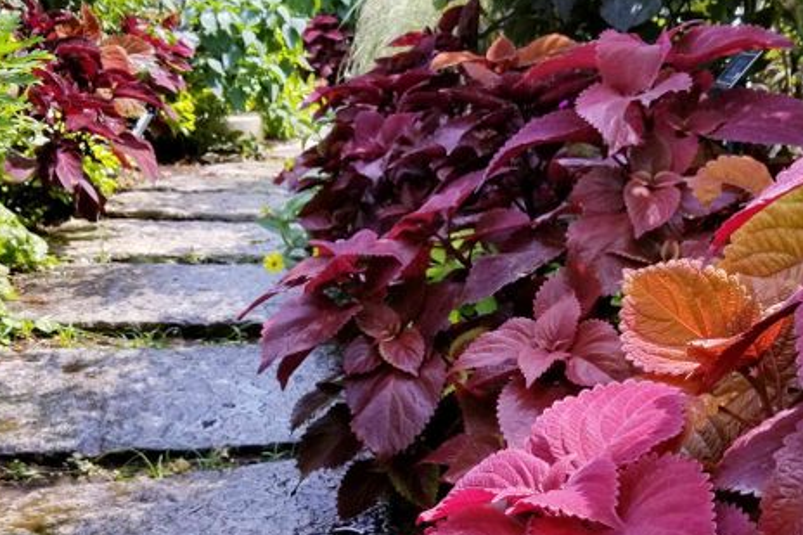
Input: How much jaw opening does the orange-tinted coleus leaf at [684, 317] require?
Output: 0.07 m
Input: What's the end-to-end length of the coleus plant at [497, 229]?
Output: 0.60 m
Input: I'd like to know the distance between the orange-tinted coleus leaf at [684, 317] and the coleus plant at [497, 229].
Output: 0.59 m
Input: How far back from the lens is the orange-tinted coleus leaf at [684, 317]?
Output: 1.04 m
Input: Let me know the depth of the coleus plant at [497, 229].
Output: 1.60 m
